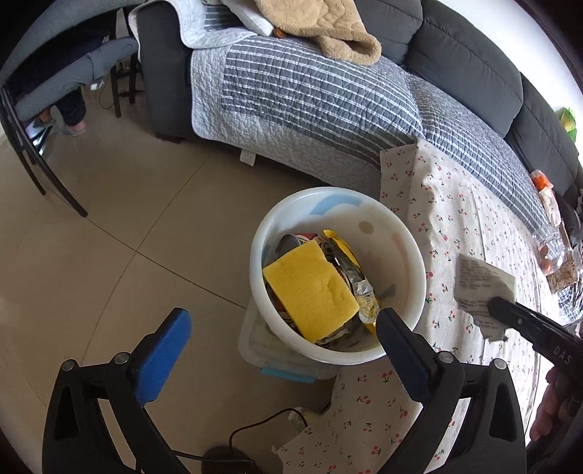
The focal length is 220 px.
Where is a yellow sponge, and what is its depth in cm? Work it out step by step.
Location: (316, 298)
Endpoints: (287, 253), (336, 329)
Size in the image = sqrt((336 - 287)^2 + (329 - 253)^2) = 90 px
True size ≈ 8.1 cm
Distance from the camera = focal length * true size / size in the image = 220 * 8.1 / 90 = 19.8 cm
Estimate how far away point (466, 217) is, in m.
0.261
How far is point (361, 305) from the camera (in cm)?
21.0
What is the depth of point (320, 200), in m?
0.242
